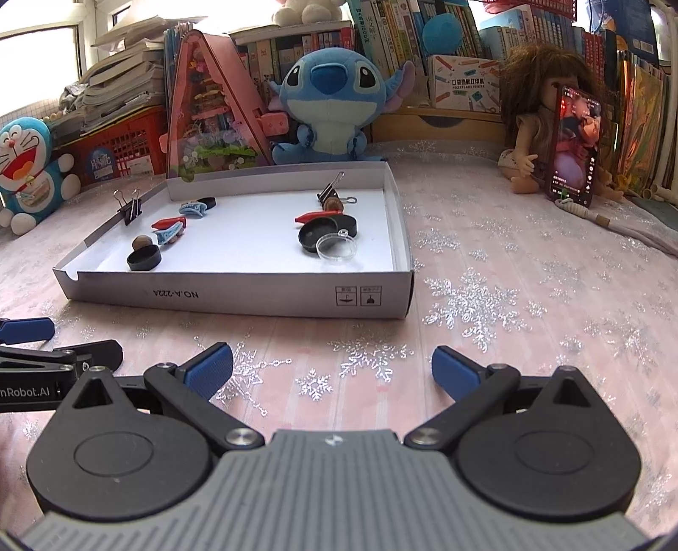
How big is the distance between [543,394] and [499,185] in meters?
0.381

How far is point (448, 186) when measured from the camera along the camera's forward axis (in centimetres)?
36.9

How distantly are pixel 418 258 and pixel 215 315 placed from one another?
155 millimetres

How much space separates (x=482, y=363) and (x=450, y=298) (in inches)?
2.22

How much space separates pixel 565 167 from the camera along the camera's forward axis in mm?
318

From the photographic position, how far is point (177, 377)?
0.084 metres

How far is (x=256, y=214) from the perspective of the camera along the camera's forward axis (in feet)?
1.054

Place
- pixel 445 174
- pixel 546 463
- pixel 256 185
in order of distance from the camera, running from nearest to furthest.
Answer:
pixel 546 463 → pixel 256 185 → pixel 445 174

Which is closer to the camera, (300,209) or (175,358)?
(175,358)

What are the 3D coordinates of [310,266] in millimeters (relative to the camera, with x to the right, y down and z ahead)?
(-18, -2, 237)

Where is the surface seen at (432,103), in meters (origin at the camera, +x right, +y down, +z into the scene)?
(0.160, -0.272, 0.449)

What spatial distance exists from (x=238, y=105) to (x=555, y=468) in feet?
1.506

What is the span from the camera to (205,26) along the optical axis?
1.542 ft

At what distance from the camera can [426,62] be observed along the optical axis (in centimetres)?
45.7

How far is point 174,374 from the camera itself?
84 millimetres

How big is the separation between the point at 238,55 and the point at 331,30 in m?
0.158

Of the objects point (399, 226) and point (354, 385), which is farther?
point (399, 226)

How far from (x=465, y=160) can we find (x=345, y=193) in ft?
0.734

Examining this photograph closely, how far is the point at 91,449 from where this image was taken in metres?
0.041

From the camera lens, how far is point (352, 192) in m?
0.354

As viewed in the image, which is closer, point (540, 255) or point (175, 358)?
point (175, 358)

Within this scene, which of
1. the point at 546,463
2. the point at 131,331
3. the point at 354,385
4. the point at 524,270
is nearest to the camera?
the point at 546,463

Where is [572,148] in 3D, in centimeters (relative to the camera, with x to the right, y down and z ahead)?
(31.3, -16.0, 30.8)
